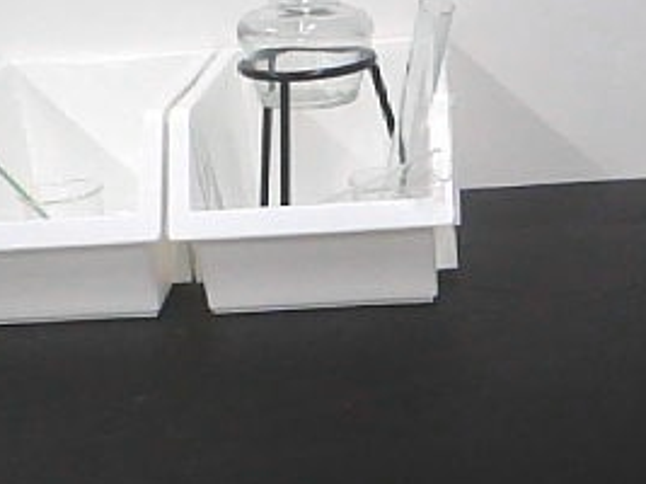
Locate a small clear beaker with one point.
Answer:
(390, 177)

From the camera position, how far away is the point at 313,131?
0.68 metres

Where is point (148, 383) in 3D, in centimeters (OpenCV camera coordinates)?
(-8.5, 7.0, 59.0)

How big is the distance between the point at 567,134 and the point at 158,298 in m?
0.32

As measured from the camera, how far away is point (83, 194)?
843 mm

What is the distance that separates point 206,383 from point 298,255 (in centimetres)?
9.4

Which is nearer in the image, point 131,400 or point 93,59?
point 131,400

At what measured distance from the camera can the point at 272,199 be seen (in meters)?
0.75

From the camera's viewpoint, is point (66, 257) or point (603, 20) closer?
point (66, 257)

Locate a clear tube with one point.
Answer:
(424, 59)

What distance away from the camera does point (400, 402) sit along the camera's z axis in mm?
546

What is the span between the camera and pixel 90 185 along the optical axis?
2.767 ft

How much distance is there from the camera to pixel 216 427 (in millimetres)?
540

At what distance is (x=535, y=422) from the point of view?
20.35 inches

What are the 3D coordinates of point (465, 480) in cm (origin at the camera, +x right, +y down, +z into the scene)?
(5.8, 9.7, 47.6)

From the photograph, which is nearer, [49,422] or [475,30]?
[49,422]

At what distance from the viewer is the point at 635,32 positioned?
795 mm

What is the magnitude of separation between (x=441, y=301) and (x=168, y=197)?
0.519ft

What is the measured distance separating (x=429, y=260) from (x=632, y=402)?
0.15 metres
